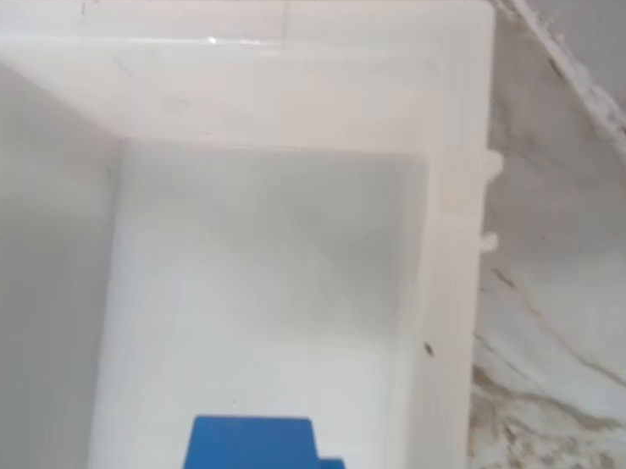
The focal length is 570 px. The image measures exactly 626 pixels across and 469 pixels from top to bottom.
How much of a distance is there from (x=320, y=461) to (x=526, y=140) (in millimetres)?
132

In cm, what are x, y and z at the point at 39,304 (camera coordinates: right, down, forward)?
(-7.5, 1.8, 15.0)

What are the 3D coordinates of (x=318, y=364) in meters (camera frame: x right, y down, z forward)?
(0.001, 0.038, 0.178)

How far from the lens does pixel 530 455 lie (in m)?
0.174

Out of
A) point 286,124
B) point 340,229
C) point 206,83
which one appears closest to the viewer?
point 206,83

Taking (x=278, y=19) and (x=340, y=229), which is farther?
(x=340, y=229)

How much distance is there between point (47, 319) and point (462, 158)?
11.7 centimetres

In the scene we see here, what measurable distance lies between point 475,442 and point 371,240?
65 millimetres

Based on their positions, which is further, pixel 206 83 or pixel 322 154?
pixel 322 154

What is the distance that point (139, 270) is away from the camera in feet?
0.611

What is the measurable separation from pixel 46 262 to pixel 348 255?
8.9cm

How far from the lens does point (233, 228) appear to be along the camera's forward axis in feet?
0.605

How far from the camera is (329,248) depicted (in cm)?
18.1

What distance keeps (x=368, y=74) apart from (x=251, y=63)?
0.025 metres

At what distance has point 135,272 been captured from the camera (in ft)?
0.611

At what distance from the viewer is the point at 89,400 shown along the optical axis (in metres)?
0.181

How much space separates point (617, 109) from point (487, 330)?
74 millimetres

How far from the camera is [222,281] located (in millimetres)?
183

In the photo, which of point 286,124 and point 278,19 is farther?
point 286,124

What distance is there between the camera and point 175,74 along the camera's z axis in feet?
0.434

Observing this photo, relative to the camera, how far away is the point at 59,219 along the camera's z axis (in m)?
0.155

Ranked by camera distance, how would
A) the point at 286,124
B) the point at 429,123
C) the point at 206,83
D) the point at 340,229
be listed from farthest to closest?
1. the point at 340,229
2. the point at 286,124
3. the point at 206,83
4. the point at 429,123

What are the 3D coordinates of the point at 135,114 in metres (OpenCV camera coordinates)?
(-0.052, -0.032, 0.161)
